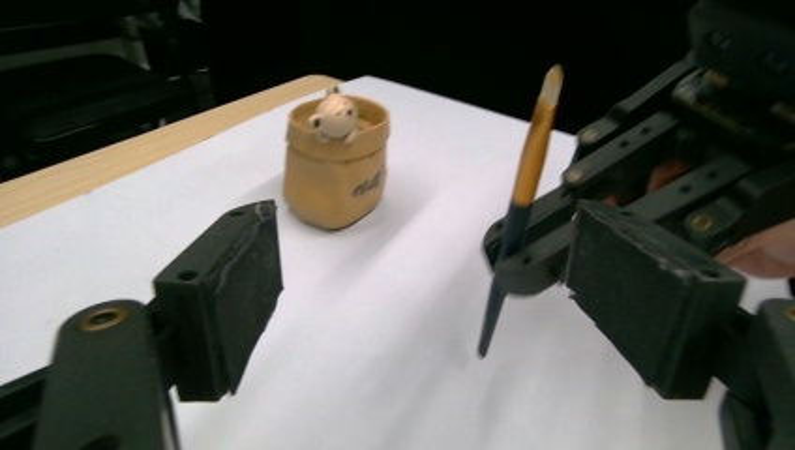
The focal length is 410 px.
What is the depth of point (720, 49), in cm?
14.8
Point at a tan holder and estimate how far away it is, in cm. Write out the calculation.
Location: (334, 173)
Edges: (285, 158), (384, 165)
Size in the image = sqrt((384 - 285)^2 + (165 - 158)^2) = 99 px
True size: about 7.3 cm
Distance = focal length * true size / size in the image = 410 * 7.3 / 99 = 30.2 cm
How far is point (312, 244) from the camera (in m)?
0.301
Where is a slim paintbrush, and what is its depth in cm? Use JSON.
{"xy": [537, 143], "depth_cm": 13.3}
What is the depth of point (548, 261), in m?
0.147
